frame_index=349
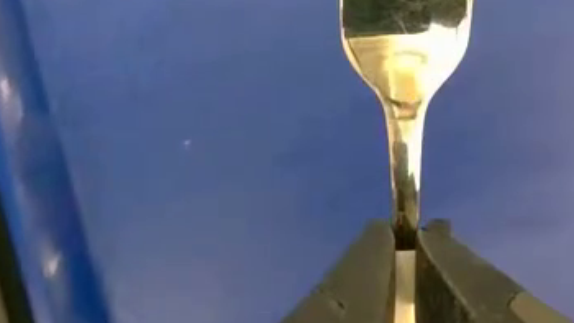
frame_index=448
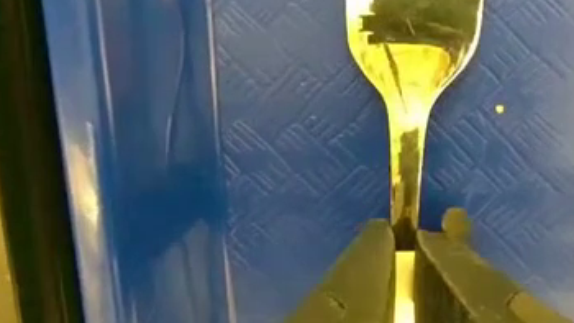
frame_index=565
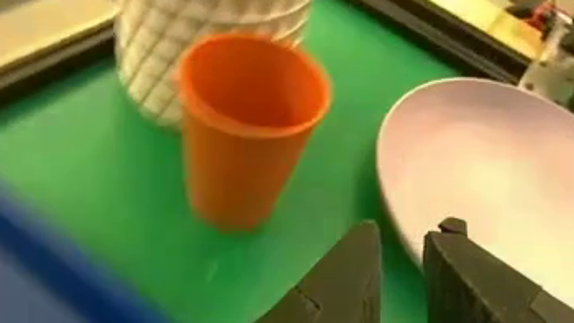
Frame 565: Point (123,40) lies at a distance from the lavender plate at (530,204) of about 13.1 inches.
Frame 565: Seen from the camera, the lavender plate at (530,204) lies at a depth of 16.4 inches.
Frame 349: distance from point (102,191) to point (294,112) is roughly 3.8 inches
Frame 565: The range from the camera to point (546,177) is 17.2 inches.
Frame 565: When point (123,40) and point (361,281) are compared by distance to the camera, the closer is point (361,281).
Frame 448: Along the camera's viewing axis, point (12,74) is 4.3 inches out.
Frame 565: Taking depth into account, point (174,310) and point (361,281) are 10.0 inches apart.
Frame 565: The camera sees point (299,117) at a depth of 12.7 inches.
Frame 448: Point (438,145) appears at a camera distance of 4.2 inches.
